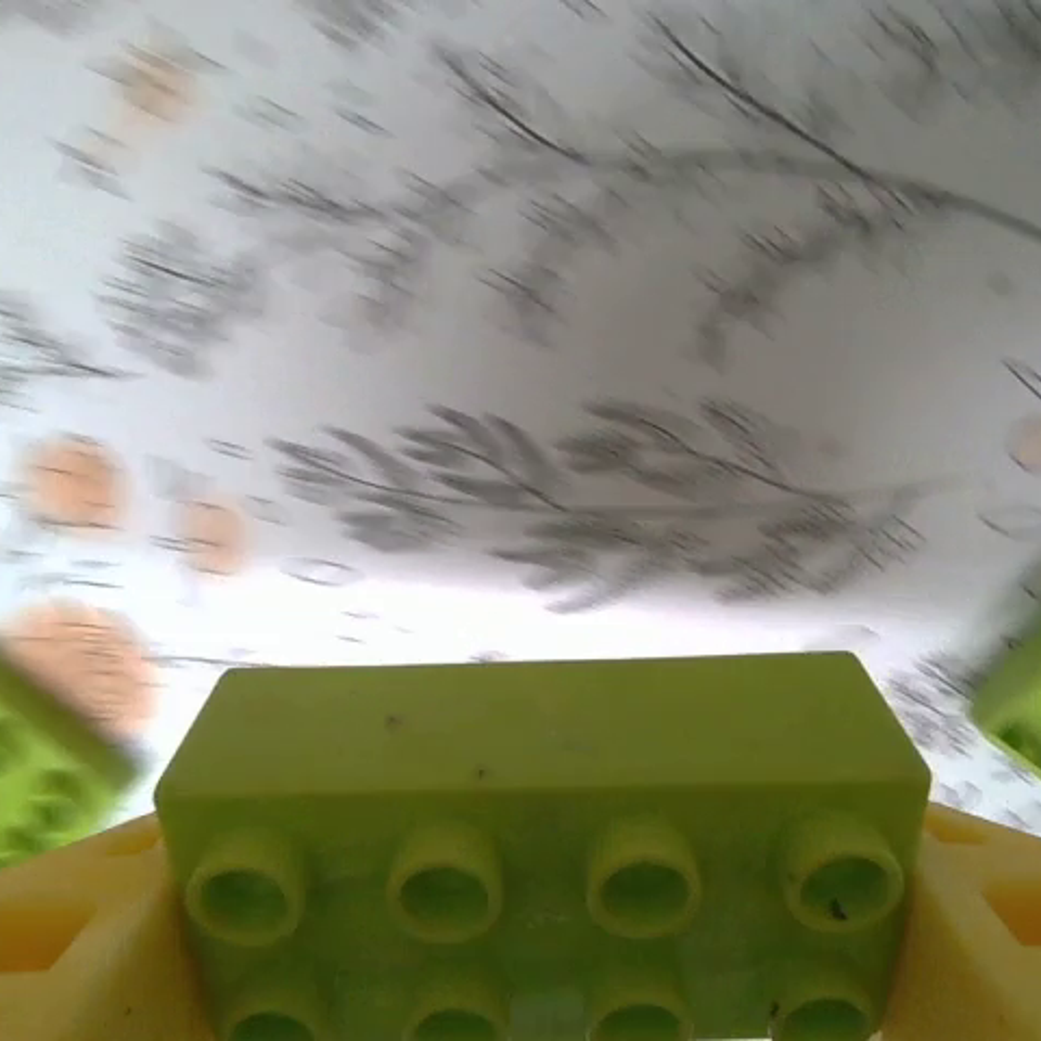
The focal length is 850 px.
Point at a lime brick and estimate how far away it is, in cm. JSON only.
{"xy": [538, 851], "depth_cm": 7.1}
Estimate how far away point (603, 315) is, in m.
0.135
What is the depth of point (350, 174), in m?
0.135
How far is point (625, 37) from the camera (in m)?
0.126
